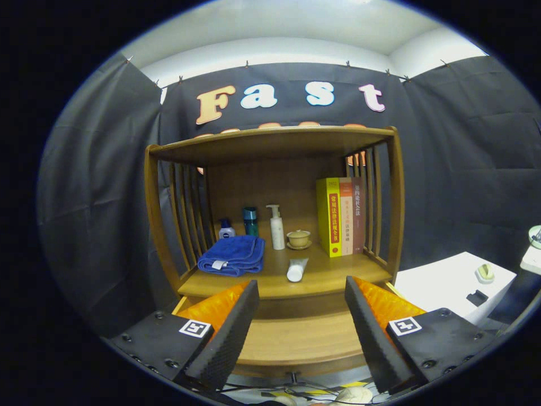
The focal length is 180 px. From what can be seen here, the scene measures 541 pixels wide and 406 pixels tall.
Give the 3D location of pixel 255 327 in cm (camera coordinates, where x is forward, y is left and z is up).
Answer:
(36.6, 5.6, -36.0)

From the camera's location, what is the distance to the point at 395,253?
1.074ft

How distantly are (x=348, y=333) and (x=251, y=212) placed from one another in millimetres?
532

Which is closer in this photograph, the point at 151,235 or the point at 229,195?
the point at 229,195

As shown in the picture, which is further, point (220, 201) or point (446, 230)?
point (446, 230)

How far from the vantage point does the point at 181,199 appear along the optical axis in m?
0.506

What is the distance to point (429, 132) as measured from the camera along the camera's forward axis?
812 millimetres

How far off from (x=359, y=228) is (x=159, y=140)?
1.362m

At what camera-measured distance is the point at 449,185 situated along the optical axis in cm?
78.5

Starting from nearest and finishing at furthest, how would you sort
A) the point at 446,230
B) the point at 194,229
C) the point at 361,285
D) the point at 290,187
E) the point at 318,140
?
1. the point at 361,285
2. the point at 318,140
3. the point at 194,229
4. the point at 290,187
5. the point at 446,230

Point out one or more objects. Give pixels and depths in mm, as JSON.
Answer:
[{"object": "white pump bottle", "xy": [276, 228], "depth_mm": 660}, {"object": "white table", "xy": [445, 282], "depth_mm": 366}, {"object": "top shelf", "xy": [275, 141], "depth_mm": 418}, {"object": "folded blue towel", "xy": [233, 255], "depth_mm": 494}, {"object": "pulled-out wooden drawer", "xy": [298, 341], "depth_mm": 301}, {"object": "saucer", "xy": [299, 247], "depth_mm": 620}]

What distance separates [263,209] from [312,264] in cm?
30.5

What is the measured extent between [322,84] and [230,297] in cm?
136.2

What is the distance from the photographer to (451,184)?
784 millimetres

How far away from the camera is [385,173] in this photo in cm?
80.9

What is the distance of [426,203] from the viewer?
0.806m

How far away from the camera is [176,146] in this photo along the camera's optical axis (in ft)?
1.190

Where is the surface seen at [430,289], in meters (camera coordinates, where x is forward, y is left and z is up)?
(0.371, -0.522, -0.337)
